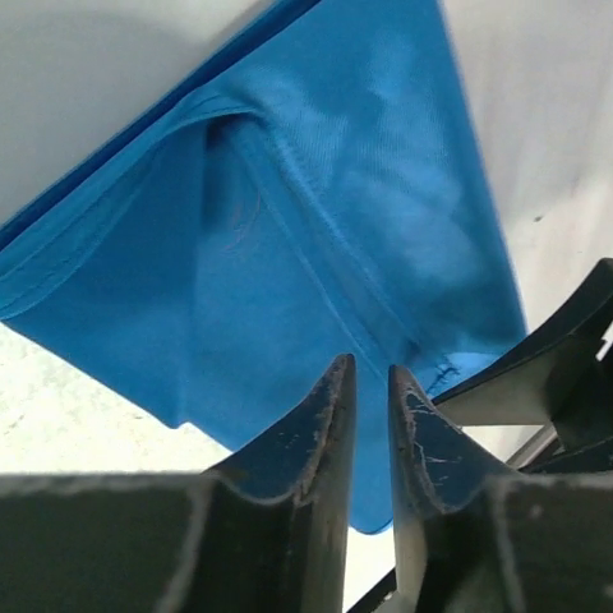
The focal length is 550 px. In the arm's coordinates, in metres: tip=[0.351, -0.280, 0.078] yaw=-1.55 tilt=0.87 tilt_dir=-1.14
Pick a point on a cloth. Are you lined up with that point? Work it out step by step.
Cloth: pixel (266, 239)
Going straight down, the gripper lands at: (229, 291)
Offset right in the picture ~ 0.017 m
Offset up in the picture ~ 0.014 m
Picture right, in the arm's axes = (cos(yaw), sin(yaw)) = (cos(-1.55), sin(-1.55)) = (0.021, -1.000)
Picture up, in the arm's axes = (-sin(yaw), cos(yaw)) = (1.000, 0.021)
Move = offset right * picture right + offset up * picture up = 0.017 * (0.021, -1.000) + 0.014 * (1.000, 0.021) = (0.014, -0.017) m
Goal = tip + move = (0.351, -0.280) + (0.014, -0.017) = (0.365, -0.297) m
Distance to move = sqrt(0.014**2 + (-0.017)**2) = 0.022 m
Lined up (within 0.02 m)? 0.022 >= 0.02, so no
